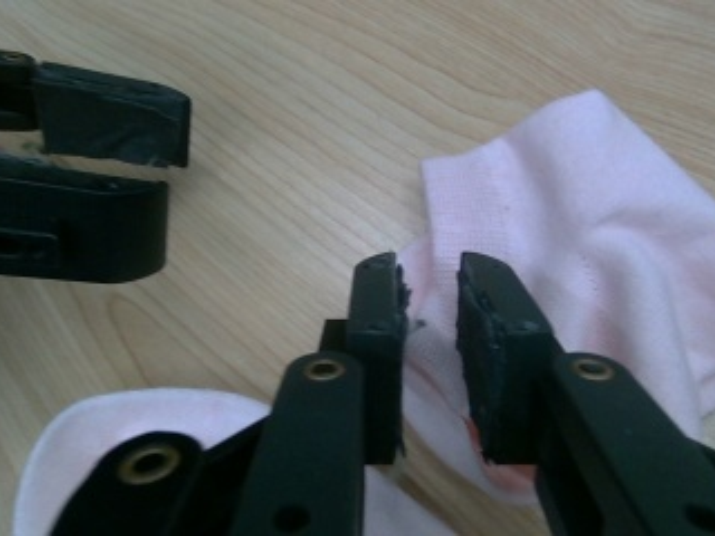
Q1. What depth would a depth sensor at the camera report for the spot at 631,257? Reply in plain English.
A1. The camera is 8.6 cm from the spot at 631,257.

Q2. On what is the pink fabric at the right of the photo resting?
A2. On a light wood-grain surface

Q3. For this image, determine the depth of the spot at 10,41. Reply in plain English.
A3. About 22.3 cm from the camera.

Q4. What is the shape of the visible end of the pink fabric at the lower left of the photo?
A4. Rounded

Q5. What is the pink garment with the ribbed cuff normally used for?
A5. It is worn on the foot to keep it warm and comfortable.

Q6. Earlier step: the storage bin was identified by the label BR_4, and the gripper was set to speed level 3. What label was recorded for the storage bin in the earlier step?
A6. BR_4

